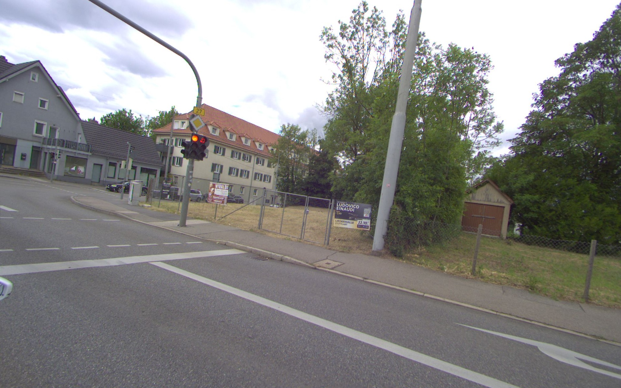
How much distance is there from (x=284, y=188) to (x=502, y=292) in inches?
1458

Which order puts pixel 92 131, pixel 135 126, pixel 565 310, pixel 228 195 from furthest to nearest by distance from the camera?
pixel 135 126 → pixel 92 131 → pixel 228 195 → pixel 565 310

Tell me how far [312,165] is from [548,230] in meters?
30.5

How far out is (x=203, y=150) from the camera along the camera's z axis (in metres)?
11.5

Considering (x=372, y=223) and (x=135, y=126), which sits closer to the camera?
(x=372, y=223)

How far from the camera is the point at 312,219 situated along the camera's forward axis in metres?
18.5

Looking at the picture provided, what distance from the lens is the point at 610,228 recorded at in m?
18.7

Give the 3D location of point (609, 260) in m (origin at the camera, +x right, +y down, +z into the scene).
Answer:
(15.11, 2.83, 16.22)

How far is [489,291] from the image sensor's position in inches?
278

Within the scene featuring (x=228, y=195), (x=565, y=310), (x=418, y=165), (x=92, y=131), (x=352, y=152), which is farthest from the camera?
(x=92, y=131)

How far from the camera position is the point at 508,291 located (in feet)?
23.5

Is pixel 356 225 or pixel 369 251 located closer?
pixel 369 251

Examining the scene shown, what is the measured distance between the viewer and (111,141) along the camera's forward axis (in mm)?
39905

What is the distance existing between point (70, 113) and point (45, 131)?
329 cm

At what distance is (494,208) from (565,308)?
16816 mm

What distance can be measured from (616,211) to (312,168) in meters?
32.9

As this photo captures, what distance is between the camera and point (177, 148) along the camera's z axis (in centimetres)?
5020

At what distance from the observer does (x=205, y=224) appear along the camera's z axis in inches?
489

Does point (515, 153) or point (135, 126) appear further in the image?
point (135, 126)

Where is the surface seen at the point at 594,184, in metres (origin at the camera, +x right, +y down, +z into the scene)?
(17.95, -1.09, 20.28)

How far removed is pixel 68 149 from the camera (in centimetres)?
3443

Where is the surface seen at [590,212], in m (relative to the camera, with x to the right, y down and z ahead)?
(16.92, 0.60, 19.37)

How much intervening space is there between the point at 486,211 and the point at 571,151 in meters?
6.34
